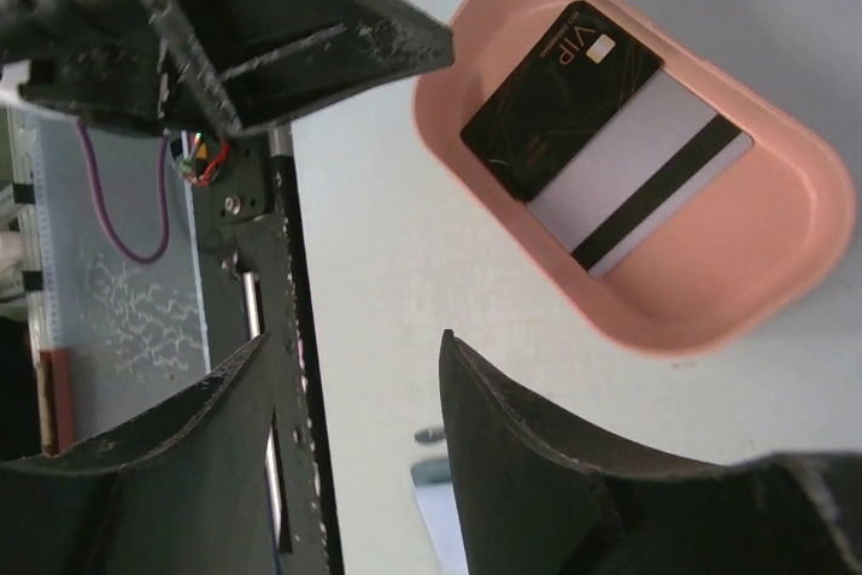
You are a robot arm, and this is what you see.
The forward distance from the fingertips along the gripper's pointing direction to the pink oval tray at 750,244 is 7.1 cm.
The distance separating the black card at 586,68 from the fingertips is 20.0 cm.
The side offset from the fingertips to the pink oval tray at 750,244 works out to 16.8 cm to the right.
